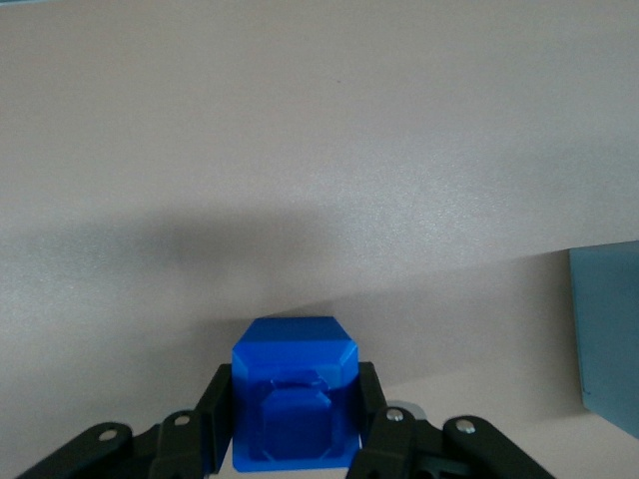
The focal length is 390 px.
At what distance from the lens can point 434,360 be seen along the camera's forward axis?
205 mm

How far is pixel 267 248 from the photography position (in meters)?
0.20

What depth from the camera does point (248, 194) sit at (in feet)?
0.66

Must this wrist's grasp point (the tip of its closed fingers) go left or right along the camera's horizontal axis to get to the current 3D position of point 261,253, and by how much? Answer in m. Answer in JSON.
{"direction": "left", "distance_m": 0.023}

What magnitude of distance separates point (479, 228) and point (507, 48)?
10.0 centimetres

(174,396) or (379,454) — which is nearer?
(379,454)

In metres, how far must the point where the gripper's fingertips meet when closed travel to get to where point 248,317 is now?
0.06

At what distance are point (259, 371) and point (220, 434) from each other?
0.02 meters

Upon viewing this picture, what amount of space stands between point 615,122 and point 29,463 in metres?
0.36

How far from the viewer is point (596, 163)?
8.24 inches

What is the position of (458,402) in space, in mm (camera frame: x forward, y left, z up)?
(205, -72, -87)

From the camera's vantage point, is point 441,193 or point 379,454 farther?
point 441,193

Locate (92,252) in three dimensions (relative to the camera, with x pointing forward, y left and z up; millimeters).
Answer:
(197, 119, -7)

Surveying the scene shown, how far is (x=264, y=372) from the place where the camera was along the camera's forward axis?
5.27 inches

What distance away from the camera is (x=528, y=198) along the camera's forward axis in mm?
207

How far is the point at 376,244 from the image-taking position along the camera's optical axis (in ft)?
0.67

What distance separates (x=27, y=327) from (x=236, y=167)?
0.442 feet

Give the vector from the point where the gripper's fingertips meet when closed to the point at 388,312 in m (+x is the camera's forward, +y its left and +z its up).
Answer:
(0.049, -0.044, 0.015)

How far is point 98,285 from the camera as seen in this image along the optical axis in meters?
0.20

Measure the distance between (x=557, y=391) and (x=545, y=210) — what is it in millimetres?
99

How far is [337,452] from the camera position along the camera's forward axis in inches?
5.25

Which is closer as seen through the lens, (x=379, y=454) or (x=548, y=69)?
(x=379, y=454)

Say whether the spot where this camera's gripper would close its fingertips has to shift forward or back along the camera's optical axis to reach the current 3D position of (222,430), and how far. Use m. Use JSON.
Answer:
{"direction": "back", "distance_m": 0.029}

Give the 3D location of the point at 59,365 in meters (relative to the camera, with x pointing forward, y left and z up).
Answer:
(0.195, 0.136, -0.065)
